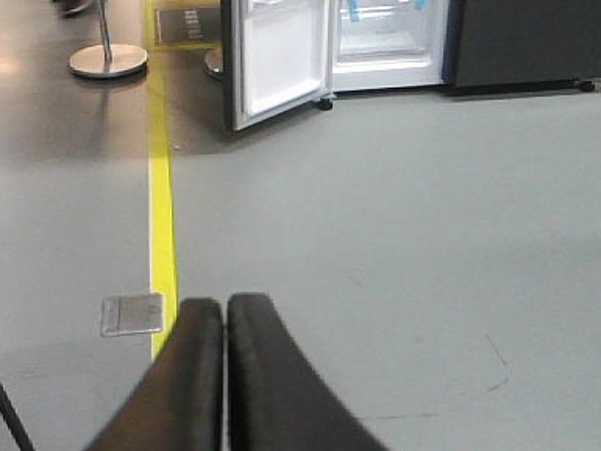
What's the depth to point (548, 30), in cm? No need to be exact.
About 229 centimeters
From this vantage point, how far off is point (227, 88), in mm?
About 2017 millimeters
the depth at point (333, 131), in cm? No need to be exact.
About 218 centimeters
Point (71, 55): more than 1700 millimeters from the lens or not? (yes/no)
Yes
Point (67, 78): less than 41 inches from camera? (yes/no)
No
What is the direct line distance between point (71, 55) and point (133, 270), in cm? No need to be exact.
About 135 centimeters
